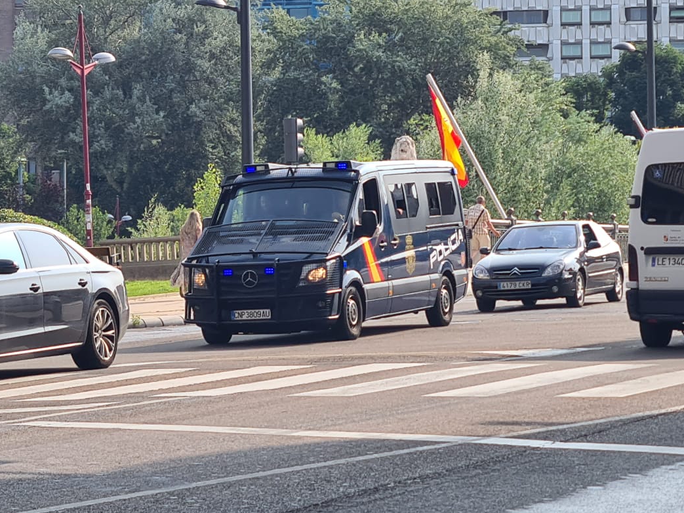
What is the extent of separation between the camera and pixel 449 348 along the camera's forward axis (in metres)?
18.9

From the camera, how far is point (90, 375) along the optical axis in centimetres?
1635

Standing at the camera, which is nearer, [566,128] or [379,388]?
[379,388]

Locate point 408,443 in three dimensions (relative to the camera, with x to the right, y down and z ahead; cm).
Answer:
(41, 114, 1030)

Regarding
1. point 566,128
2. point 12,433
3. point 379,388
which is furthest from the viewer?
point 566,128

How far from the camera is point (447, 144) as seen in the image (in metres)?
42.6

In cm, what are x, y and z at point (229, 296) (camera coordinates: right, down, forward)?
(-139, 50, 2082)

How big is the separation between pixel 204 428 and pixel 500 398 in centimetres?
278

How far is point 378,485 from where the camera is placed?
28.4ft

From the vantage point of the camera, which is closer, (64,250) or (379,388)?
(379,388)

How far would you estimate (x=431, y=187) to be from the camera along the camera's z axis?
23518 mm

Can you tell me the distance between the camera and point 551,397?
13.1m

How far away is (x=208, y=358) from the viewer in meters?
18.6

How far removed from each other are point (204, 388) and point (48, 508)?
6363 mm

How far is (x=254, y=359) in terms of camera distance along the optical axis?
18013mm

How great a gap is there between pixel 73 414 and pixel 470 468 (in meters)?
4.20

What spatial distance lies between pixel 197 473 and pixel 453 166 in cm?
1521

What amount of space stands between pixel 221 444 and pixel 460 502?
2604 mm

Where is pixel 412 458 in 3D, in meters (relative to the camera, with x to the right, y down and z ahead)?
(0.40, 1.15, 9.64)

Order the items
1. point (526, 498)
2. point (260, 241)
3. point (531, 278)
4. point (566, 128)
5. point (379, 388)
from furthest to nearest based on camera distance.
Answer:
1. point (566, 128)
2. point (531, 278)
3. point (260, 241)
4. point (379, 388)
5. point (526, 498)

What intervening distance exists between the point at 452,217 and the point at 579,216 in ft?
141

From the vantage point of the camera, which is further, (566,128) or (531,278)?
(566,128)

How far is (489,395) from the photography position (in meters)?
13.3
